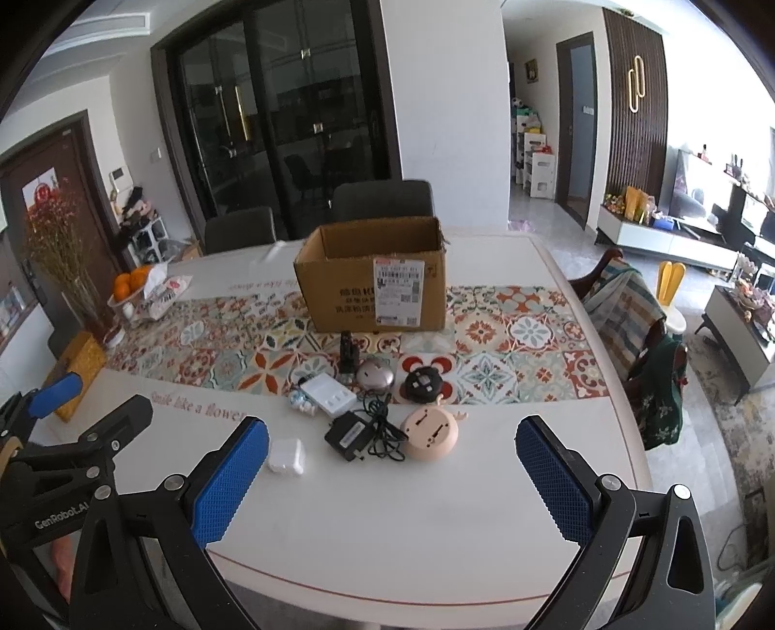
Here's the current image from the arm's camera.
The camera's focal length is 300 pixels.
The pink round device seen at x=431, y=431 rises 38 mm from the table.
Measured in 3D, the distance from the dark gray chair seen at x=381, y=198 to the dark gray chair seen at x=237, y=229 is 542 mm.
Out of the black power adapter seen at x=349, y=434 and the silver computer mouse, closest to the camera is the black power adapter.
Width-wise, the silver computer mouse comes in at 55 mm.
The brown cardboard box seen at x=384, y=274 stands 152 mm high.
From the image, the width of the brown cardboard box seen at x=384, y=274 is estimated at 228 mm.
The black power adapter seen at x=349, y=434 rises 34 mm from the table.
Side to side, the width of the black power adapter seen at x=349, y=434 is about 54 mm.
